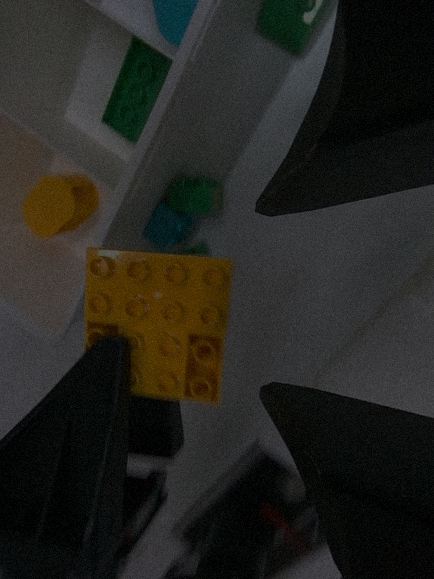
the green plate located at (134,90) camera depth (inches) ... 10
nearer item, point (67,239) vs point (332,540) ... point (332,540)
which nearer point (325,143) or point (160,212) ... point (325,143)
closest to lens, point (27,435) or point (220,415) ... point (27,435)
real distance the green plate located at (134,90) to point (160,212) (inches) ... 4
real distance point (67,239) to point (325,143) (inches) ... 12
